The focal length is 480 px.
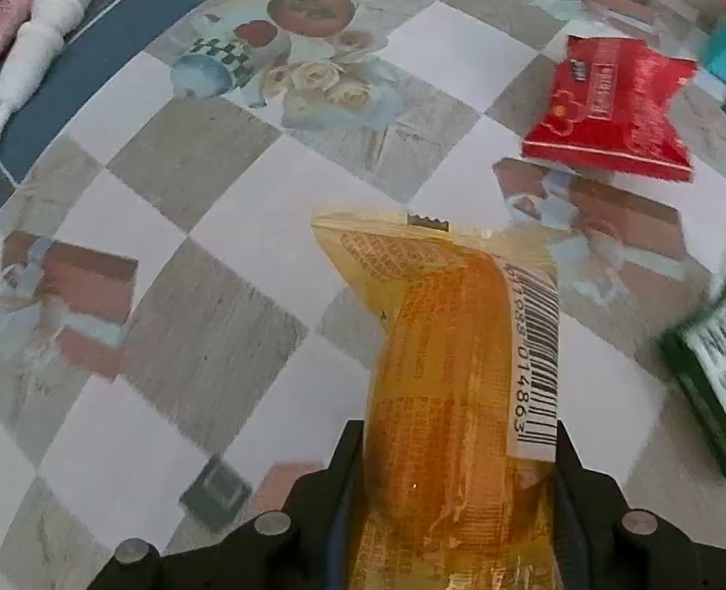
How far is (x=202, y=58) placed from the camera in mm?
220

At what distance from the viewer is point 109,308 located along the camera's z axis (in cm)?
18.0

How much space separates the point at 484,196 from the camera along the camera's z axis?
0.622 feet

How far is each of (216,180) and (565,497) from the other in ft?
0.581

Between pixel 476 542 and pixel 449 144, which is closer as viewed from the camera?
pixel 476 542

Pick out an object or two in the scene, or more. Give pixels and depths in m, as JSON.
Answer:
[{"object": "table", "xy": [203, 322], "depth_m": 0.177}]

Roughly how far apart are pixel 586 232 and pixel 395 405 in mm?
133

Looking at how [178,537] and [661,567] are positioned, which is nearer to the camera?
[661,567]

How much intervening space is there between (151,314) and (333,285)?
7.5 centimetres

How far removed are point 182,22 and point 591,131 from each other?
0.227 meters

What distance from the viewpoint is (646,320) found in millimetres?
171

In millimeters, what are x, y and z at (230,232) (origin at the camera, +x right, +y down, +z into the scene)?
(-54, -25, 188)

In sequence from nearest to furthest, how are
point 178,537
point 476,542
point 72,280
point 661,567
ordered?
1. point 661,567
2. point 476,542
3. point 178,537
4. point 72,280

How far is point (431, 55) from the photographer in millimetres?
215

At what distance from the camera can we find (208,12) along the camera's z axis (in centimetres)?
23.2

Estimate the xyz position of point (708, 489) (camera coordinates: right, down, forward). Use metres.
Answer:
(0.139, 0.081, 0.147)

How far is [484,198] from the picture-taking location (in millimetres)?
189

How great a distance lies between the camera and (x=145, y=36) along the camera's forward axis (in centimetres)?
22.9
